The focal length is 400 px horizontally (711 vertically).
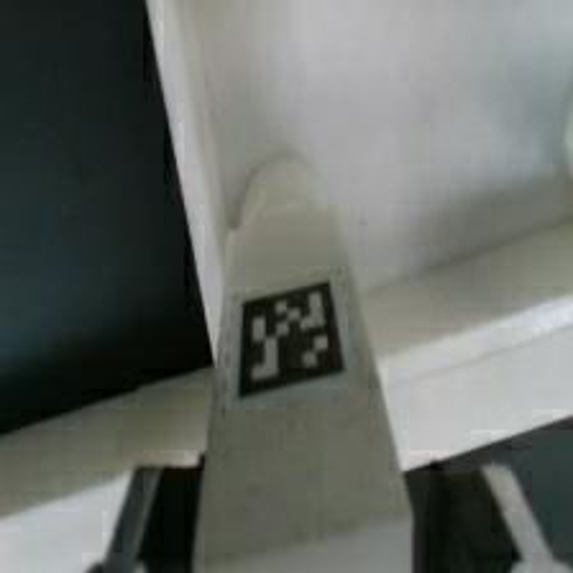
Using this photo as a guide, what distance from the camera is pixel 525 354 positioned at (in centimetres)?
12.9

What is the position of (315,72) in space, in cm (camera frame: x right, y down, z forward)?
(0.8, -3.8, 13.0)

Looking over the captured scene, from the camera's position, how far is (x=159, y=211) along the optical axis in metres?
0.139

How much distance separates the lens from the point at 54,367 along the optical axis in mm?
152

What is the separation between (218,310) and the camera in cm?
11.9

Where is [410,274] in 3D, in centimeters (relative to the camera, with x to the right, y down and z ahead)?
(4.4, -0.1, 15.0)

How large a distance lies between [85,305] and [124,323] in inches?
0.53

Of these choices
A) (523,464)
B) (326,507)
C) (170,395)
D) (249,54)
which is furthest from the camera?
(523,464)

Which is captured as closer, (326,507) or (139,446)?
(326,507)

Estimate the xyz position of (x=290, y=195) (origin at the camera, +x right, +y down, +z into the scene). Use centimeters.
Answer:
(0.0, -1.5, 12.4)

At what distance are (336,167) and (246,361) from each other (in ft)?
0.235

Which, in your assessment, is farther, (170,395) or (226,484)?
(170,395)

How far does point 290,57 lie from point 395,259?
0.183 ft

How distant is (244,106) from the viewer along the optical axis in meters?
0.131

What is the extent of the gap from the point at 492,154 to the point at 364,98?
47mm

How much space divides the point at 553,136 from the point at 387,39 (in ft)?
0.208

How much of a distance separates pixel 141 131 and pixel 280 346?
0.077 m

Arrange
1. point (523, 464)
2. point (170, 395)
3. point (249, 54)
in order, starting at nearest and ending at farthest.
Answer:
point (249, 54) < point (170, 395) < point (523, 464)

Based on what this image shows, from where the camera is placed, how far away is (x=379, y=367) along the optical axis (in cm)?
12.8

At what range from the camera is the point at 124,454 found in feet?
0.457

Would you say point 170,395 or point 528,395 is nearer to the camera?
point 528,395

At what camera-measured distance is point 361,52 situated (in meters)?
0.129

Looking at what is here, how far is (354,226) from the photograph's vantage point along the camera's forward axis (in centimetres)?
14.4
